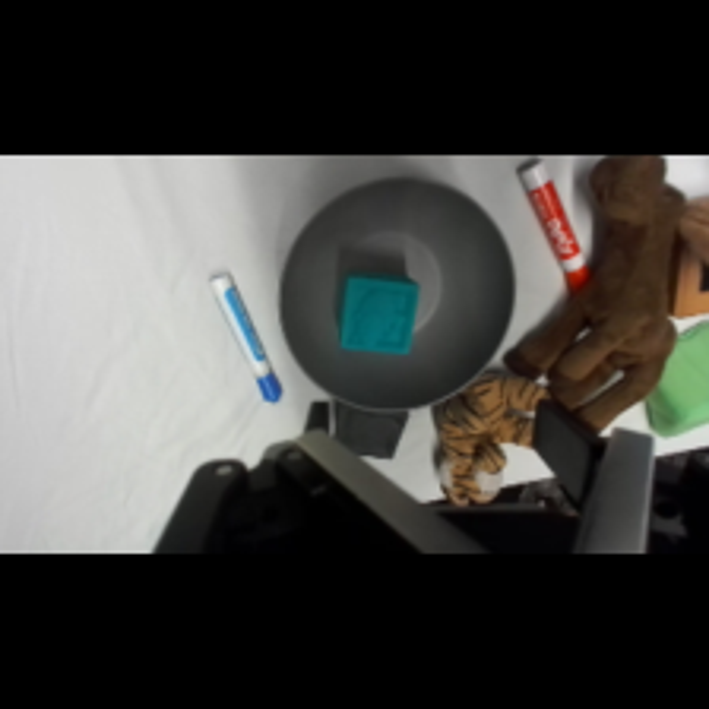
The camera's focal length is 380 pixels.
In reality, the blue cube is 5.4 cm wide.
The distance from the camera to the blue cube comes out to 29.7 cm.
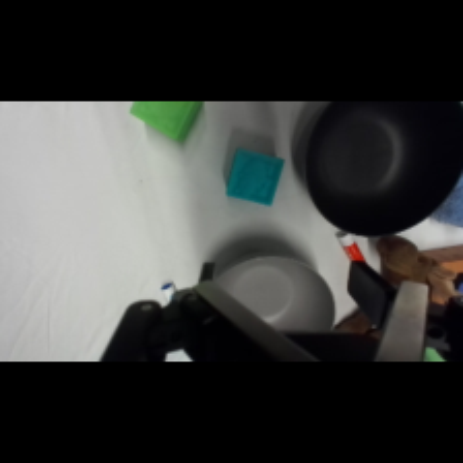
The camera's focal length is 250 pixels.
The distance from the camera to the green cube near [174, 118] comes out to 27.1 cm.
